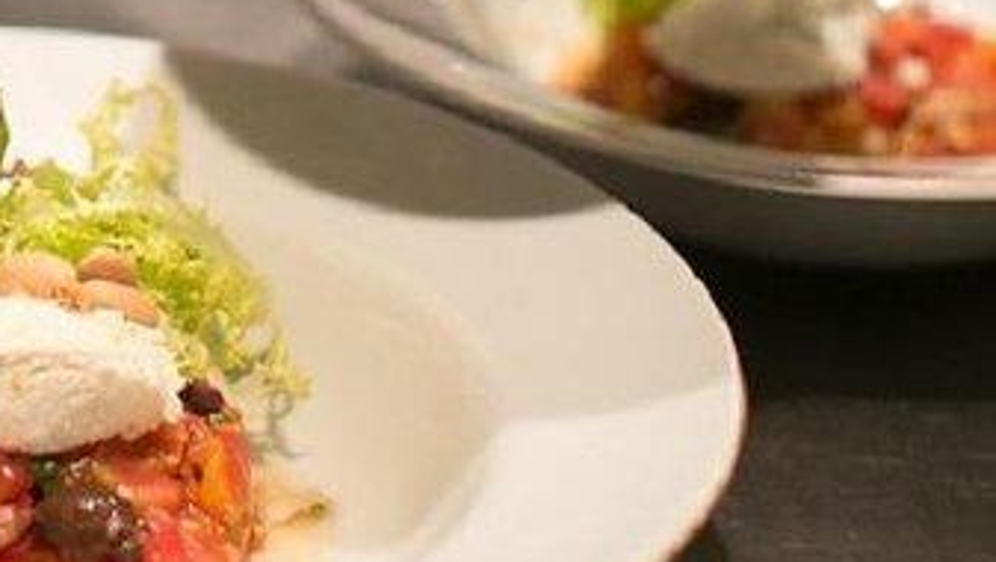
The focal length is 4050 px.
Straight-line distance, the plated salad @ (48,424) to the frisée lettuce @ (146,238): 7.1 cm.
